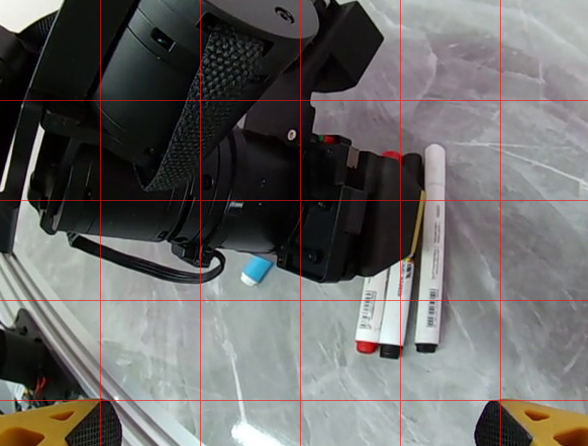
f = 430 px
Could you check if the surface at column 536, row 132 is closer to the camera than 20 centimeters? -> No.
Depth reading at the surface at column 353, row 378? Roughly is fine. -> Approximately 27 centimeters.
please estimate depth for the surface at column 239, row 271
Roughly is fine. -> Approximately 35 centimeters.
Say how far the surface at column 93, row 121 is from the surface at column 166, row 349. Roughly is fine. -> Approximately 29 centimeters.
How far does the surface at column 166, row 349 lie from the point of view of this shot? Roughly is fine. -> Approximately 36 centimeters.
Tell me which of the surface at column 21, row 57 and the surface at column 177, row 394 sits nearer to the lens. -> The surface at column 21, row 57.
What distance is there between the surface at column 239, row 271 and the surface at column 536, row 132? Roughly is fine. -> Approximately 26 centimeters.
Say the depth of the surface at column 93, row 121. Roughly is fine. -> Approximately 11 centimeters.
